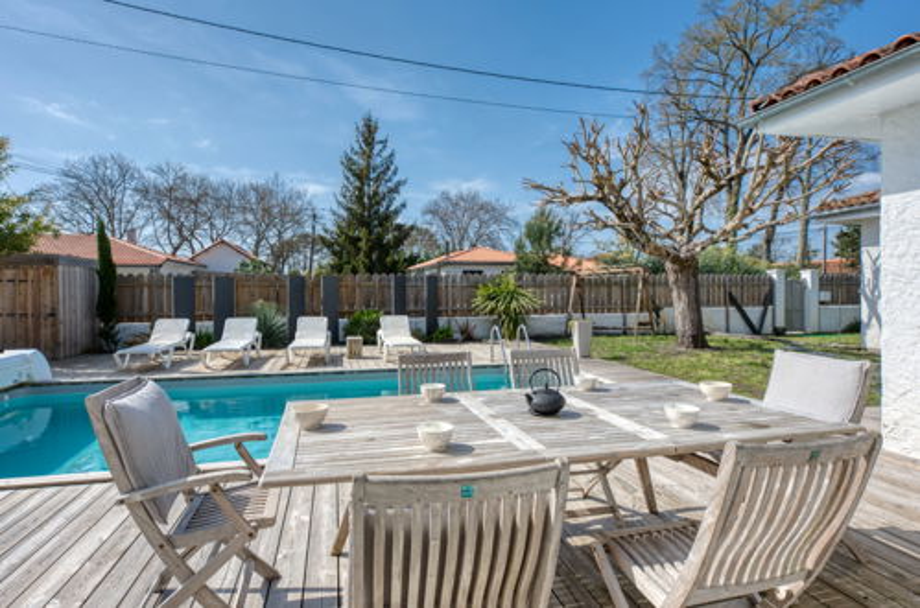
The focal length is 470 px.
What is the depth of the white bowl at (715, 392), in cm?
253.3
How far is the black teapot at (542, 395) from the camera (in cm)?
219.8
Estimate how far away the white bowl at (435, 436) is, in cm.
174.9
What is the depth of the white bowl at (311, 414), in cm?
200.6
